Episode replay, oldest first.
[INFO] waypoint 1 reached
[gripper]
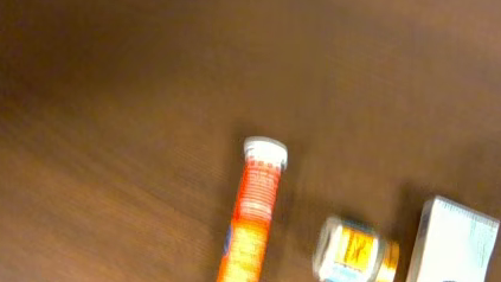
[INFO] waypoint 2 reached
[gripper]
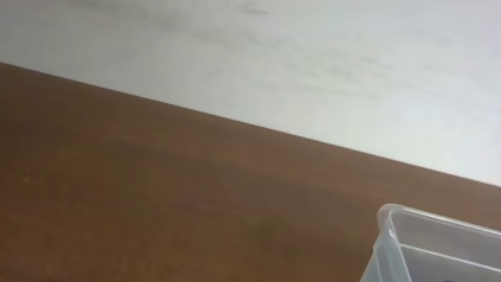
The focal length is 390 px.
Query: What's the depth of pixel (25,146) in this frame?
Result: ~0.428 meters
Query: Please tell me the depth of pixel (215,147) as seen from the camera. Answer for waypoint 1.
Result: ~0.324 meters
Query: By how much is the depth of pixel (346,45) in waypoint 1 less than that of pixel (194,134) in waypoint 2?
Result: 0.179 meters
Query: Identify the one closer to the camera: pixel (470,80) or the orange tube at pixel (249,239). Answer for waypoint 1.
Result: the orange tube at pixel (249,239)
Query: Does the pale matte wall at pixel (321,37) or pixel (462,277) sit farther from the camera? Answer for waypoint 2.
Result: the pale matte wall at pixel (321,37)
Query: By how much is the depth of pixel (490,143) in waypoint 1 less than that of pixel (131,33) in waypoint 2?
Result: 0.247 meters
